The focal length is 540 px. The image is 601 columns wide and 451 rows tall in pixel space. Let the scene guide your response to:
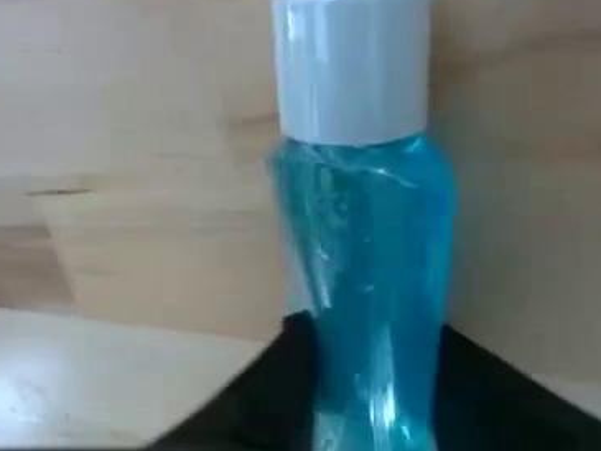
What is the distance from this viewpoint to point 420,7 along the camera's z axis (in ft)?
0.265

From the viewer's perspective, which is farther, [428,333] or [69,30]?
[69,30]

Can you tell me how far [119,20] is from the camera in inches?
4.25

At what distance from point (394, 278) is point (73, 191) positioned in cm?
8.7

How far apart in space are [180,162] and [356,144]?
48 millimetres

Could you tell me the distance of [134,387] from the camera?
0.516ft

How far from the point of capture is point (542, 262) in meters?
0.091

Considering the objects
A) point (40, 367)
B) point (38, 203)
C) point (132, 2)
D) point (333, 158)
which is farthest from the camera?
point (40, 367)

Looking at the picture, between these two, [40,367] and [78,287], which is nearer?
[78,287]

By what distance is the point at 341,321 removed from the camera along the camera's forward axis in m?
0.089

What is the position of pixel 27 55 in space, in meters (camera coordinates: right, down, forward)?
(-0.060, -0.038, 0.122)

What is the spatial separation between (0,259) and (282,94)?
0.115 metres

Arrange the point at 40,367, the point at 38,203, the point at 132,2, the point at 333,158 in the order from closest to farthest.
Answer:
the point at 333,158 → the point at 132,2 → the point at 38,203 → the point at 40,367

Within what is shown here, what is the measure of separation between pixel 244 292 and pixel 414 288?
0.048 m

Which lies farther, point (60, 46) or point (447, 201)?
point (60, 46)

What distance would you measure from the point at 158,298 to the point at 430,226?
79mm

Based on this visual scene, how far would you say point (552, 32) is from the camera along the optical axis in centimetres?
7.7

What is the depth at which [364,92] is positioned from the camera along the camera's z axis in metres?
0.079

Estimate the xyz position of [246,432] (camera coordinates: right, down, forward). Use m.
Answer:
(-0.006, 0.024, 0.062)

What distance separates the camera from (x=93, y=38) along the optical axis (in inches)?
4.43

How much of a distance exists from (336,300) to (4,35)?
96 millimetres

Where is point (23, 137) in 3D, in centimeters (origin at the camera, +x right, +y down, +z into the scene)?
(-6.7, -2.1, 13.3)

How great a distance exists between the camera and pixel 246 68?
0.329 ft
